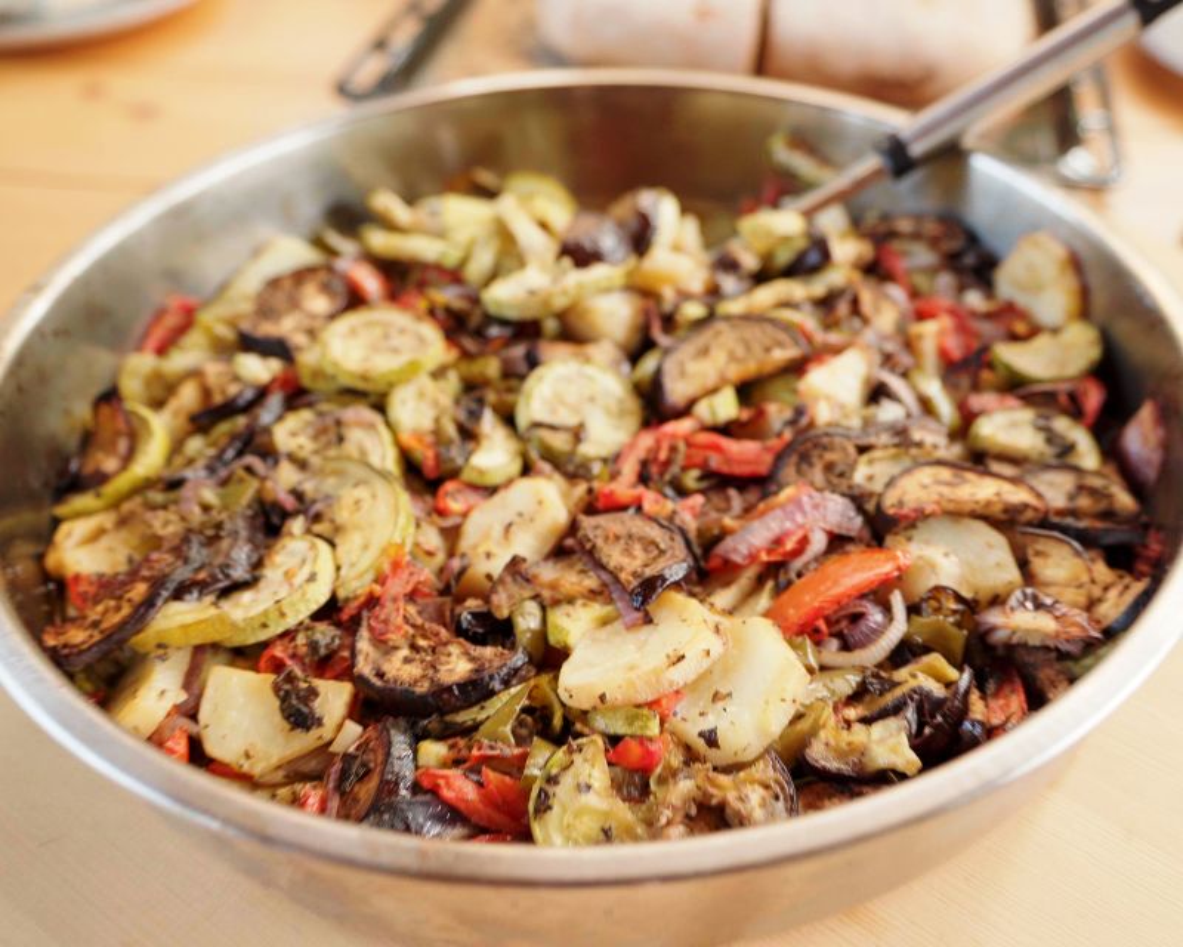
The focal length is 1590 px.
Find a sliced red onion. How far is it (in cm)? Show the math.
Location: (790, 521)
Endpoints: (712, 551), (852, 503)
Span in pixels = √((852 − 712)² + (551 − 503)²) = 148 px
Physical span ≈ 4.5 cm
Depth = focal length × physical span ÷ span in pixels = 1590 × 4.5 ÷ 148 = 48.3 cm
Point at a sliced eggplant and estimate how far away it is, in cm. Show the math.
Location: (428, 668)
Endpoints: (354, 660), (515, 675)
Span in pixels = √((515 − 354)² + (675 − 660)²) = 162 px
Physical span ≈ 4.5 cm
Depth = focal length × physical span ÷ span in pixels = 1590 × 4.5 ÷ 162 = 44.2 cm
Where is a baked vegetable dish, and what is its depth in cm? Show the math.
Location: (601, 517)
Endpoints: (51, 552), (1160, 463)
Span in pixels = √((1160 − 51)² + (552 − 463)²) = 1113 px
Physical span ≈ 34.7 cm
Depth = focal length × physical span ÷ span in pixels = 1590 × 34.7 ÷ 1113 = 49.6 cm
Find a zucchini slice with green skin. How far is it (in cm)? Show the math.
Location: (358, 520)
Endpoints: (343, 457), (373, 580)
Span in pixels = √((373 − 343)² + (580 − 457)²) = 127 px
Physical span ≈ 3.9 cm
Depth = focal length × physical span ÷ span in pixels = 1590 × 3.9 ÷ 127 = 48.8 cm
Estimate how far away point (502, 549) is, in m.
0.49
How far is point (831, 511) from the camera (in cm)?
48.4
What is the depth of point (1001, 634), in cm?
46.1
